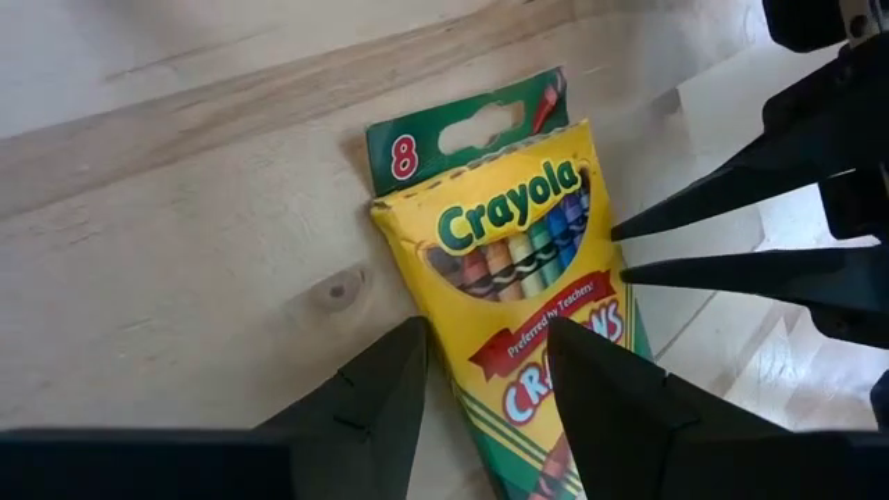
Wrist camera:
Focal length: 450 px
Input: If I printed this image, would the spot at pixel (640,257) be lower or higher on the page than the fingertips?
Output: higher
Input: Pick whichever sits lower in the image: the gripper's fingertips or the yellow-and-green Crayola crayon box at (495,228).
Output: the gripper's fingertips
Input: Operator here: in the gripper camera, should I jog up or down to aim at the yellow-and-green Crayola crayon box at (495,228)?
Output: up
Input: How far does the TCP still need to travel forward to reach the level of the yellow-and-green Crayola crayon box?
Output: roughly 0.8 cm
